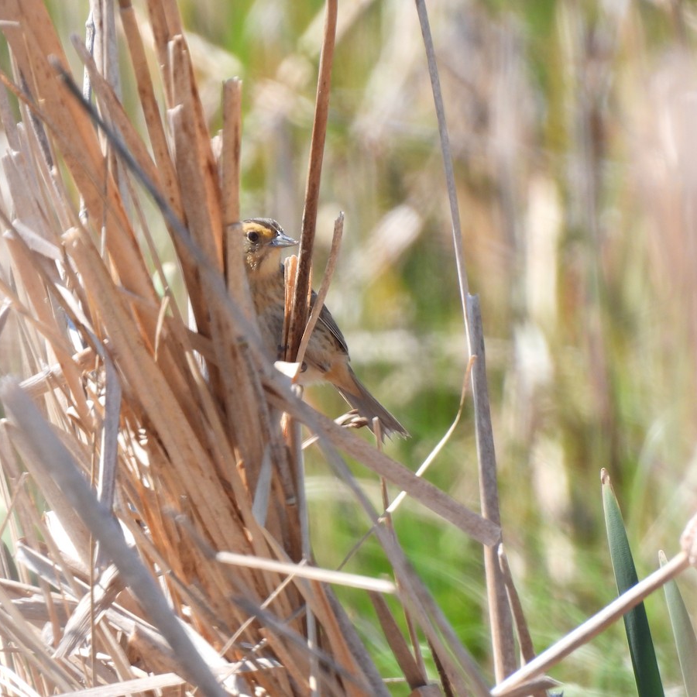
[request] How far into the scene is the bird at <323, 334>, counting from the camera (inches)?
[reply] 26
